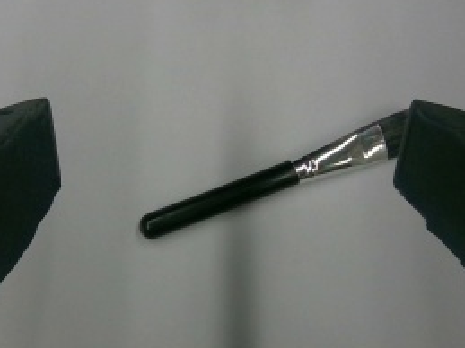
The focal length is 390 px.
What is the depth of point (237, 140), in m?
0.19
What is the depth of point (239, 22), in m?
0.21
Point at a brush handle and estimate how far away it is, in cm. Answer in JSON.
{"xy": [275, 178], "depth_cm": 17.8}
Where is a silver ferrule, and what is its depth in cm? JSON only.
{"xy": [358, 149], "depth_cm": 18.2}
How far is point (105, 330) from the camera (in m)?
0.17
